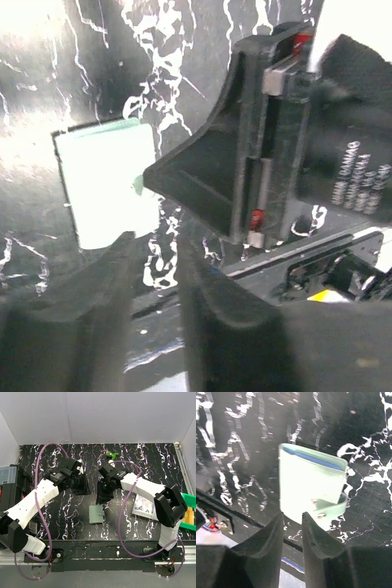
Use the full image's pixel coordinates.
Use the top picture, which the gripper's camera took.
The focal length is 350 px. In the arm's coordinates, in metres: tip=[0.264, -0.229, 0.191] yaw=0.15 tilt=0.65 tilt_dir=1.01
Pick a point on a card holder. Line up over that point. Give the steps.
Card holder: at (105, 184)
Going straight down, the gripper lands at: (64, 149)
Offset right in the picture ≈ 0.033 m
Offset up in the picture ≈ -0.035 m
Picture right, in the arm's axes = (cos(yaw), sin(yaw)) = (cos(0.15), sin(0.15)) = (0.989, 0.149)
Picture up, in the arm's axes = (-sin(yaw), cos(yaw)) = (-0.149, 0.989)
Move = offset right × picture right + offset up × picture up = 0.033 × (0.989, 0.149) + (-0.035) × (-0.149, 0.989) = (0.038, -0.030) m
New position = tip + move = (0.264, -0.229) + (0.038, -0.030) = (0.302, -0.259) m
Length of the move = √(0.038² + (-0.030)²) = 0.048 m
Lined up already (within 0.02 m)? 0.048 ≥ 0.02, so no
